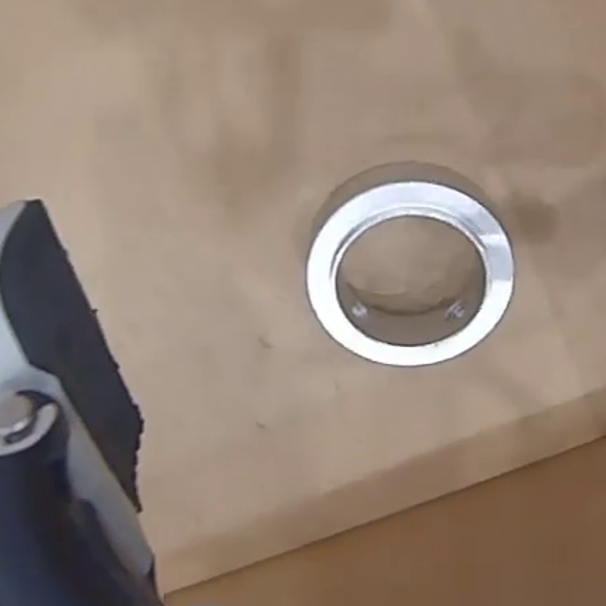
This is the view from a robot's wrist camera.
Prompt: Scanning the photo from its left edge to its right, does the centre come after or before the round metal flange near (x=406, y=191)?
[A] after
[B] before
Response: B

Prompt: Which way should I slide the crop box to centre the round metal flange, left or right?
[A] right
[B] left
Response: A

